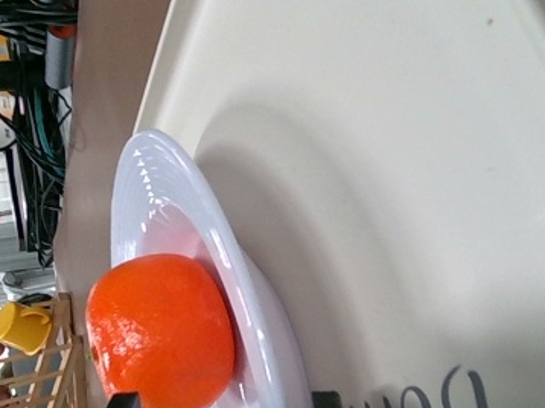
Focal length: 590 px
Compared with the spot at pixel (x=87, y=78), is the plate at (x=264, y=363) farther from the camera? Answer yes or no. no
Is the distance from the camera to the spot at pixel (x=230, y=140) smaller than the distance from the camera to the cream tray at (x=428, y=142)? Answer yes or no. no
Estimate the distance between the camera and the spot at pixel (x=323, y=209). [metres] Number only. 0.190
Which of these is closer to the viewer: the spot at pixel (x=375, y=87) or the spot at pixel (x=127, y=197)? spot at pixel (x=375, y=87)
In terms of distance from the camera, does the spot at pixel (x=449, y=215) exceed the spot at pixel (x=37, y=201)? Answer yes or no. no
how far the plate at (x=264, y=363) from the spot at pixel (x=127, y=197)
[metres] Number only. 0.153
Estimate the true distance between the cream tray at (x=428, y=142) and the spot at pixel (x=449, y=215). [metres] Number only. 0.018
